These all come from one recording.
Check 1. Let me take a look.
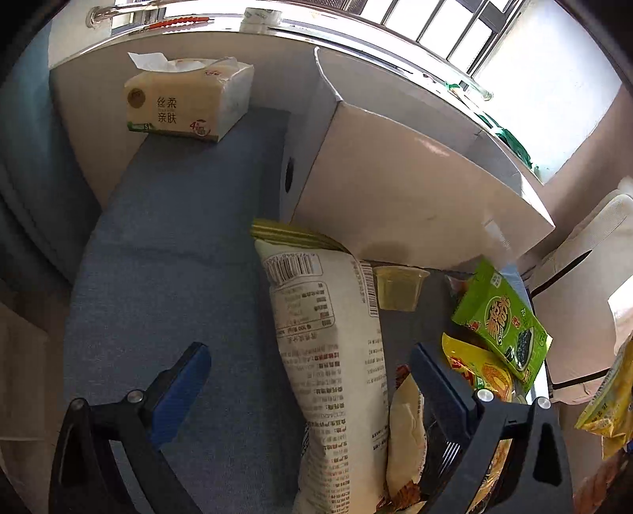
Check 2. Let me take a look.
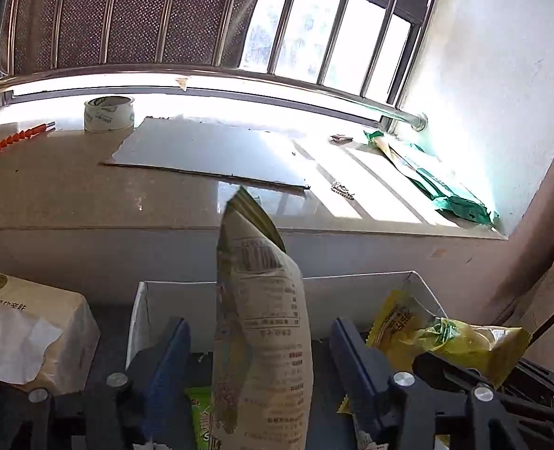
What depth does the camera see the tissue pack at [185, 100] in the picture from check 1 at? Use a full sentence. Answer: The depth of the tissue pack at [185, 100] in the picture from check 1 is 0.172m.
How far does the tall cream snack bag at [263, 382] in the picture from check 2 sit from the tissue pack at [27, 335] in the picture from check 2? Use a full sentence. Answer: In the real scene, the tissue pack at [27, 335] in the picture from check 2 and the tall cream snack bag at [263, 382] in the picture from check 2 are separated by 0.217m, point to point.
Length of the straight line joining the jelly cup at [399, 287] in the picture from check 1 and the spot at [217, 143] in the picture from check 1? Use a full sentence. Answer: The straight-line distance between the jelly cup at [399, 287] in the picture from check 1 and the spot at [217, 143] in the picture from check 1 is 0.232m.
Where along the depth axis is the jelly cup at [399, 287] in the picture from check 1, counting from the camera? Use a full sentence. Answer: The camera sees the jelly cup at [399, 287] in the picture from check 1 at a depth of 0.176m.
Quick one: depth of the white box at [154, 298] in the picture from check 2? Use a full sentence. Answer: The range from the camera to the white box at [154, 298] in the picture from check 2 is 0.213m.
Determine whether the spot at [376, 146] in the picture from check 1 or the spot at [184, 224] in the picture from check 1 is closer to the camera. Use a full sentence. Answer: The spot at [376, 146] in the picture from check 1 and the spot at [184, 224] in the picture from check 1 differ in depth, and the closer of them is the spot at [376, 146] in the picture from check 1.
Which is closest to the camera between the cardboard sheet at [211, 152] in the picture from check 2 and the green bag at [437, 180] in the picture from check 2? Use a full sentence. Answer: The nearer to the camera, of the cardboard sheet at [211, 152] in the picture from check 2 and the green bag at [437, 180] in the picture from check 2, is the cardboard sheet.
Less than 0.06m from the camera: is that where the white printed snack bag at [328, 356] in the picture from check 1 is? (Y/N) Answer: N
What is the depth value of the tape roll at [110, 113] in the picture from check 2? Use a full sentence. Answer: The distance between the lens and the tape roll at [110, 113] in the picture from check 2 is 0.401m.
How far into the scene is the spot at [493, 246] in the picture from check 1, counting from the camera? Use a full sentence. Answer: The spot at [493, 246] in the picture from check 1 is at a depth of 0.191m.
